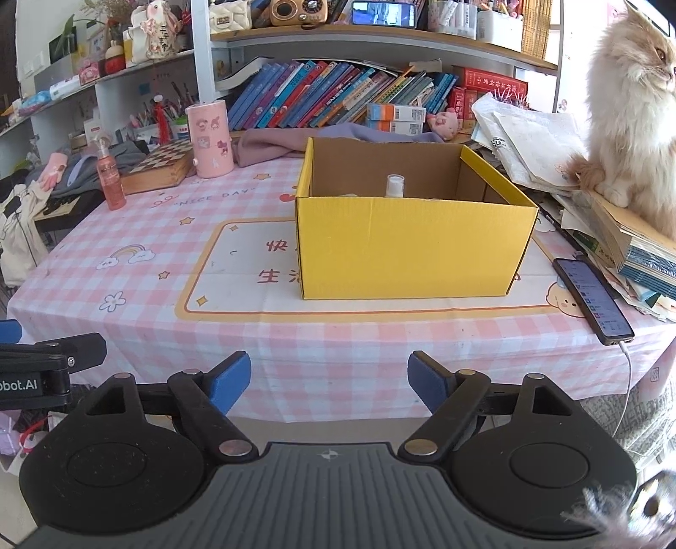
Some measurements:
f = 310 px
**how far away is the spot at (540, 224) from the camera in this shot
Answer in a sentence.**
Seen from the camera, the spot at (540, 224) lies at a depth of 47.0 cm.

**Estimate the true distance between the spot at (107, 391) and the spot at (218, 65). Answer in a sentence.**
The distance separating the spot at (107, 391) and the spot at (218, 65) is roughly 93.8 cm.

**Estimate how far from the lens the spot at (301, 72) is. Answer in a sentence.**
From the lens, the spot at (301, 72) is about 69.5 cm away.

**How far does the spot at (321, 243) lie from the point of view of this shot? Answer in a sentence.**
The range from the camera to the spot at (321, 243) is 28.6 cm.

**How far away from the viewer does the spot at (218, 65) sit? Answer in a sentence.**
The spot at (218, 65) has a depth from the camera of 70.4 cm.

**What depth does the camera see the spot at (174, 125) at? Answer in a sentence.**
The camera sees the spot at (174, 125) at a depth of 77.9 cm.

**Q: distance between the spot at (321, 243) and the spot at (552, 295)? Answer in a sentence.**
Measured in 3D, the distance from the spot at (321, 243) to the spot at (552, 295) is 30.3 cm.

